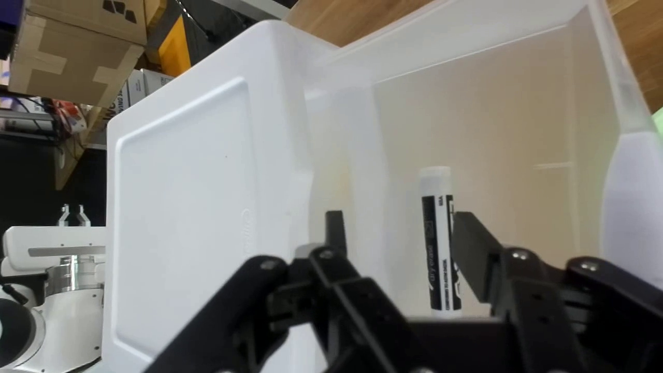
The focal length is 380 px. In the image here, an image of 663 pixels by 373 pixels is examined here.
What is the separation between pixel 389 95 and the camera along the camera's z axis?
27.3 centimetres

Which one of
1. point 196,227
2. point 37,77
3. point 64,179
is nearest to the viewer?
point 196,227

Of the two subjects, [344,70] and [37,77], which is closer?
[344,70]

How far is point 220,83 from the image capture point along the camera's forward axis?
10.64 inches

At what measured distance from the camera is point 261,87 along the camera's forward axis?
236mm

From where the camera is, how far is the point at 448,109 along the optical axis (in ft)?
0.82

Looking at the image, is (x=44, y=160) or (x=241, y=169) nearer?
(x=241, y=169)

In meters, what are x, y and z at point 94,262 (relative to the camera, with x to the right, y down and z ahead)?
(-0.431, 0.135, 0.692)

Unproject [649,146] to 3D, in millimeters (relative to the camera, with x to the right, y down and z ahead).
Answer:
(103, -13, 123)

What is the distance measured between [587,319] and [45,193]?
6.809 ft

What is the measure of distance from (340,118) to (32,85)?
3.578 ft

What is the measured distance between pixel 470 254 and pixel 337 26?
0.55 m

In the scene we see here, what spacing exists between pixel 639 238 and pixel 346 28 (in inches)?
22.01

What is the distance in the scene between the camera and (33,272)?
25.71 inches

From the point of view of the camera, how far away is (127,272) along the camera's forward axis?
0.40m

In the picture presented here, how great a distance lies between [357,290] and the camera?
3.86 inches

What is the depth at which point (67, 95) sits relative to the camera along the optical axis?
1.07 meters
